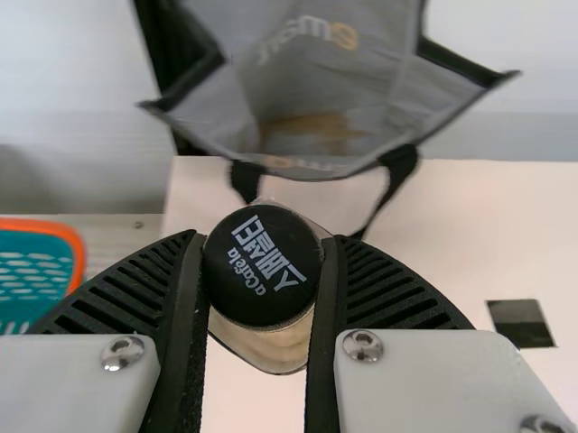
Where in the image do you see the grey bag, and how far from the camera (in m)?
(315, 100), 0.574 m

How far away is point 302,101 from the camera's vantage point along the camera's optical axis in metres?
0.573

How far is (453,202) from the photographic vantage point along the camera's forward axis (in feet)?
1.486

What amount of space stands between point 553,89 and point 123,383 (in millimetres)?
800

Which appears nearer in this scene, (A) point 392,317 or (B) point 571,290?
(A) point 392,317

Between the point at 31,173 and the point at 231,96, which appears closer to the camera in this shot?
the point at 231,96

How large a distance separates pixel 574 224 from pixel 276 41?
17.83 inches

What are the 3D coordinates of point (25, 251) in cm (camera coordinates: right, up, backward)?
(-28.1, -4.3, -37.1)

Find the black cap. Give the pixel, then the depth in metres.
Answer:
(262,267), 0.108 metres

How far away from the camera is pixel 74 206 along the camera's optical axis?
831 mm

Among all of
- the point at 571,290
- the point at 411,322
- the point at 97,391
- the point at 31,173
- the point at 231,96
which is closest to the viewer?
the point at 97,391

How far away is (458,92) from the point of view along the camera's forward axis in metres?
0.270

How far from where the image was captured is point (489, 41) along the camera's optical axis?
540 mm

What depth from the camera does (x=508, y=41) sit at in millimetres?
541

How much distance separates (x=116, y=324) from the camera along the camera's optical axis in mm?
82

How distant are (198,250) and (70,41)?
53.8 cm

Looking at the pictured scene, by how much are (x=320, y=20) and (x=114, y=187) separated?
1.890 ft

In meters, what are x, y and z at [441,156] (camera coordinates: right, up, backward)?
(0.334, 0.120, -0.771)

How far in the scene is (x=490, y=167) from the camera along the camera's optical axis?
1.605 feet
